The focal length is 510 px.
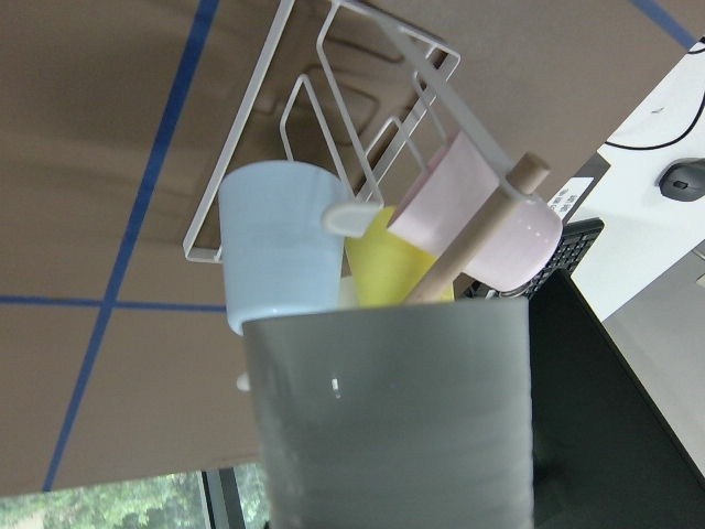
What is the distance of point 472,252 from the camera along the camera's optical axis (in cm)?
24.4

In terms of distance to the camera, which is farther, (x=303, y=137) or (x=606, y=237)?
(x=606, y=237)

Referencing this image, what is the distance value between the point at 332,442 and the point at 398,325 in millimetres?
30

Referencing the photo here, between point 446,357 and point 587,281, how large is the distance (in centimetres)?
98.6

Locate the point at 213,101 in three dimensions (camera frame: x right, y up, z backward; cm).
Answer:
(-9.1, 10.4, -33.0)

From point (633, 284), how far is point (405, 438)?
1142mm

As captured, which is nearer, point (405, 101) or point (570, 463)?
point (405, 101)

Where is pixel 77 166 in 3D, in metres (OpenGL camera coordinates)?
(-0.180, 0.063, -0.332)

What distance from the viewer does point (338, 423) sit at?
111 mm

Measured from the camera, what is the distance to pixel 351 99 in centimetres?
36.5

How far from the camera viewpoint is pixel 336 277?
271 mm

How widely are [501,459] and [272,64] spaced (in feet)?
0.928

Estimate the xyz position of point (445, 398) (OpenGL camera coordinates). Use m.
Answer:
(0.020, -0.030, -0.111)

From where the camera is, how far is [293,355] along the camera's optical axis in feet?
0.374

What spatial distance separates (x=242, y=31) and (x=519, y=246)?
204 millimetres

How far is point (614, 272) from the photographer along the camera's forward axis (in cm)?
100.4

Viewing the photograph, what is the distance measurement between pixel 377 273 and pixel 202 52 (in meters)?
0.171

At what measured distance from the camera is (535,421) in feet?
2.191

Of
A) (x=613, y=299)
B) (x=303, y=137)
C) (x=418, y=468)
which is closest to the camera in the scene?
(x=418, y=468)

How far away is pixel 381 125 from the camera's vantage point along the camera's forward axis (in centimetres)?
39.1

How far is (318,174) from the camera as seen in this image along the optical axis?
0.274m

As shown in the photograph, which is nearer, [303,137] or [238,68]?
[238,68]

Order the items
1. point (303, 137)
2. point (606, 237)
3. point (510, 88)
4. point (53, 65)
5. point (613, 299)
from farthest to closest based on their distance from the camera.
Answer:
point (613, 299)
point (606, 237)
point (510, 88)
point (303, 137)
point (53, 65)
